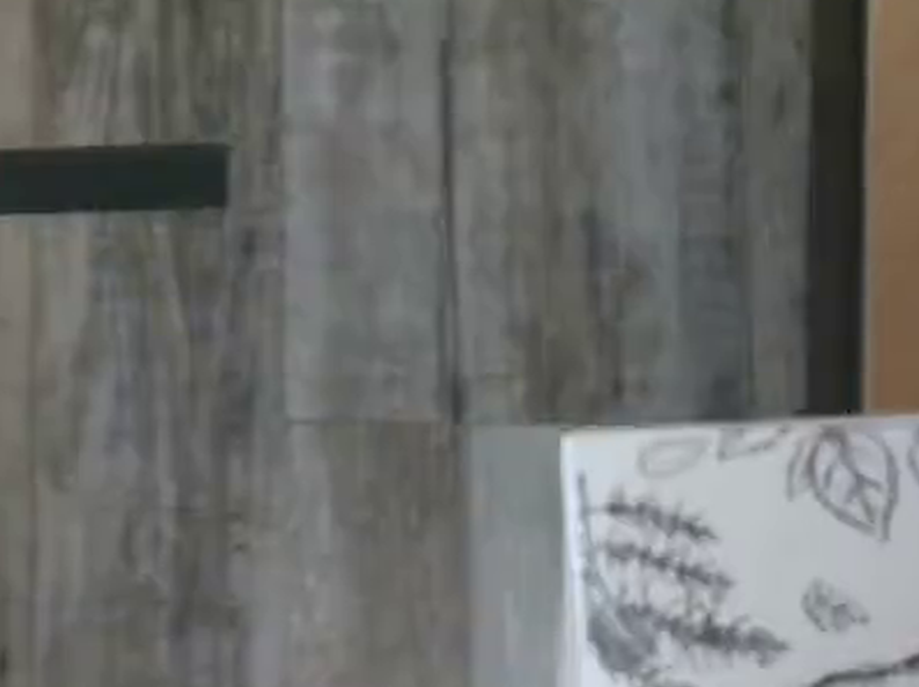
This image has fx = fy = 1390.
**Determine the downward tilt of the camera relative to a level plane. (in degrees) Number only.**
82

